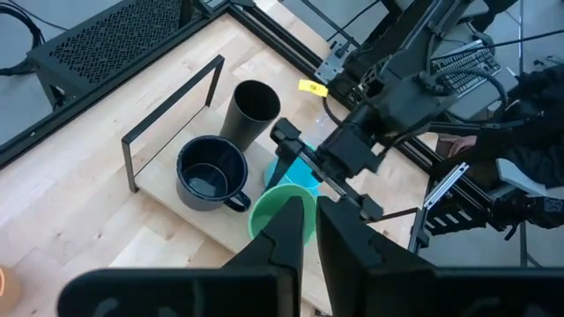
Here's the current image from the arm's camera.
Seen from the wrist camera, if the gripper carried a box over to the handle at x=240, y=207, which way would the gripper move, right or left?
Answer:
left
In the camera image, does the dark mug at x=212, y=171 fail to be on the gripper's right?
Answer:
yes
